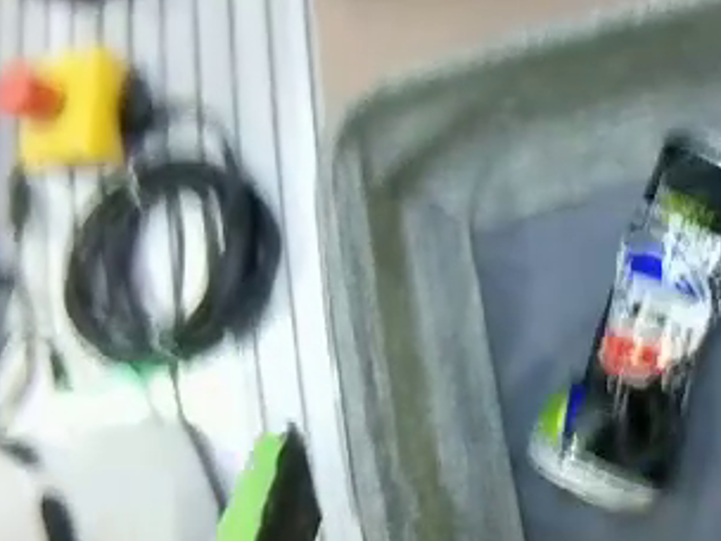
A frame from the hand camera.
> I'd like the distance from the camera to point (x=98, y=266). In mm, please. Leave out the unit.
599
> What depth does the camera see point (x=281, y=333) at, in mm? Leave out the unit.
563
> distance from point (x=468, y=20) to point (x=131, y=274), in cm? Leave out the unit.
32.4
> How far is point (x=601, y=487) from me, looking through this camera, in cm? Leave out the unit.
29.4
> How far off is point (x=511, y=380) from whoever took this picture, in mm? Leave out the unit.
353
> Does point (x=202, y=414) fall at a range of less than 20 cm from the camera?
No.
